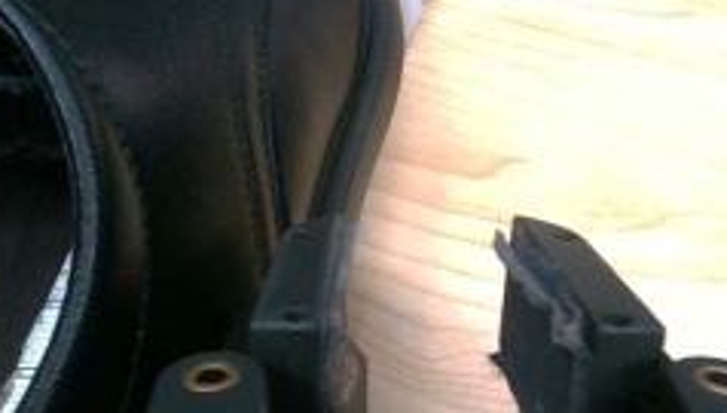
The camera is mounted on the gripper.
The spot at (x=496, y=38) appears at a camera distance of 249 mm.
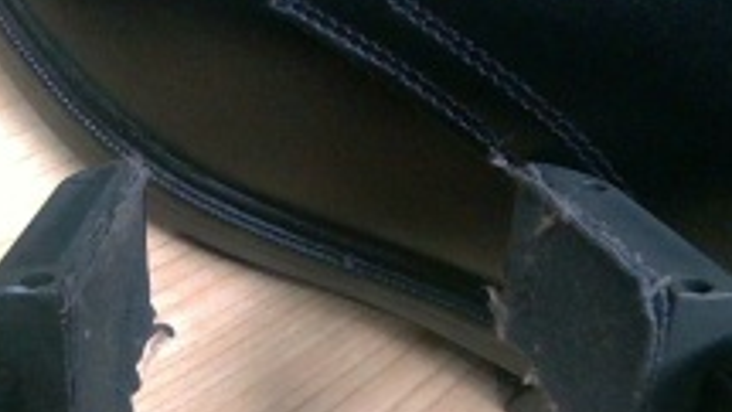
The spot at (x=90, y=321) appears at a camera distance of 74 mm.
